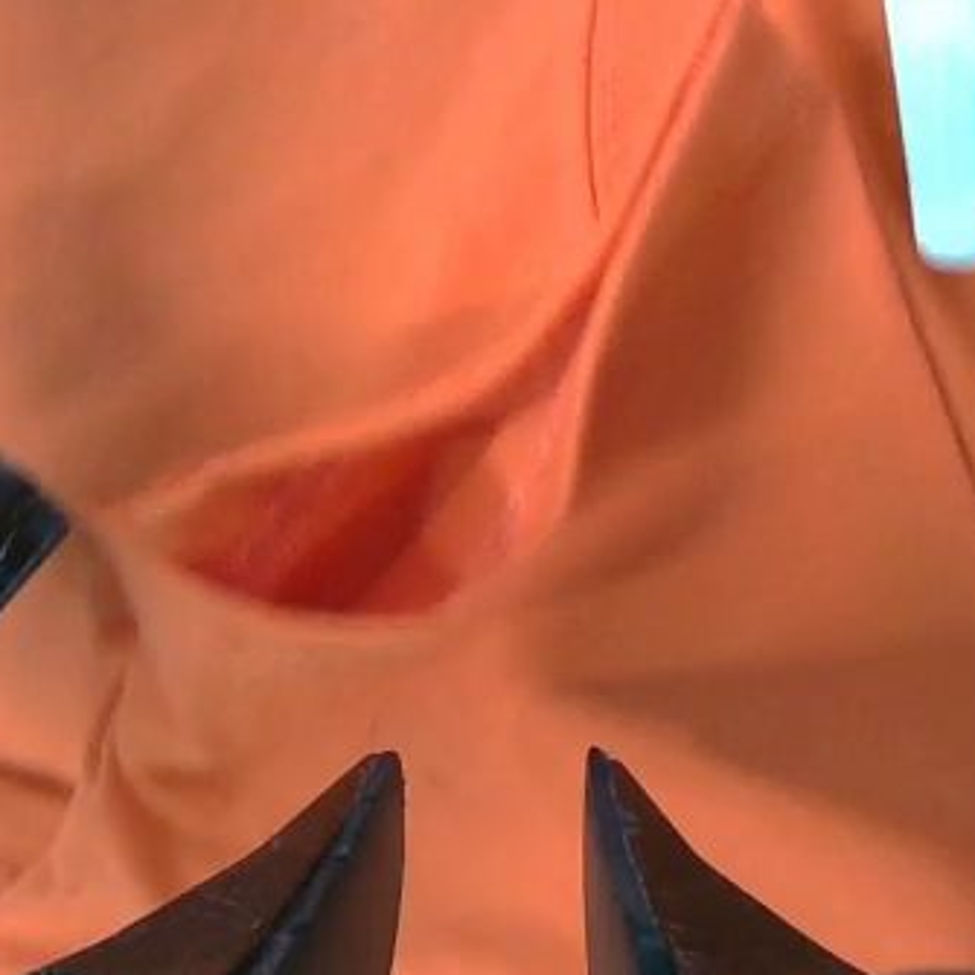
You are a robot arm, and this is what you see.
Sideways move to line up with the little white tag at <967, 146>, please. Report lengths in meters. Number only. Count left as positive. -0.048
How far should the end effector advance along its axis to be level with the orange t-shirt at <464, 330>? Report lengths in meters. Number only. 0.049
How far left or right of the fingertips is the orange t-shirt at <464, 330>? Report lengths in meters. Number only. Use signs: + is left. +0.004
